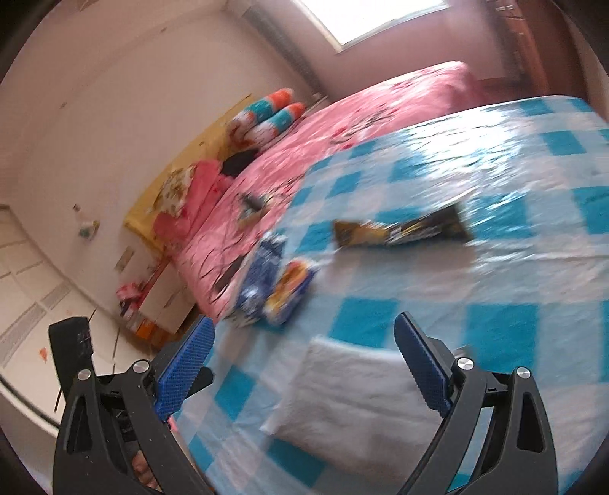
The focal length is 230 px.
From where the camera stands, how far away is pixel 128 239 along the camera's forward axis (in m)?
1.743

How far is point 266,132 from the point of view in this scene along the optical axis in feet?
6.169

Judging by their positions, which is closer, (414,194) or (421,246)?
(421,246)

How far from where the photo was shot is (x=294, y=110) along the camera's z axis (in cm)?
196.4

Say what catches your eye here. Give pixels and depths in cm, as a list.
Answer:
- white wrapper (354, 404): 12.3 cm
- dark coffee sachet (404, 229): 21.1 cm
- yellow snack bag (289, 293): 24.6 cm
- white-and-blue carton (263, 282): 28.5 cm

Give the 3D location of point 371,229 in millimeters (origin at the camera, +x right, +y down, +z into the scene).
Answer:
(67, -23, 235)

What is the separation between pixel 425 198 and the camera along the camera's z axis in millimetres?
234

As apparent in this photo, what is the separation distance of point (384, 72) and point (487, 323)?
2774mm

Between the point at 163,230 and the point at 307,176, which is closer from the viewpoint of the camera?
the point at 307,176

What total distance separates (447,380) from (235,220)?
1.097 m

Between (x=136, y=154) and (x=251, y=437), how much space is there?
2.449 metres

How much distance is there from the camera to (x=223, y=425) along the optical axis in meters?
0.196

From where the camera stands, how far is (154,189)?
1812 millimetres

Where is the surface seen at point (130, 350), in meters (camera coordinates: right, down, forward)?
(-1.510, 0.845, 1.452)

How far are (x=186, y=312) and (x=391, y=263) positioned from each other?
2.024 metres

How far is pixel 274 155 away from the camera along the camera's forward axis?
4.867 ft

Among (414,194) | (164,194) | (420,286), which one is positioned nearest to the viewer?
(420,286)

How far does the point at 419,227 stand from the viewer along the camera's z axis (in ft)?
0.643
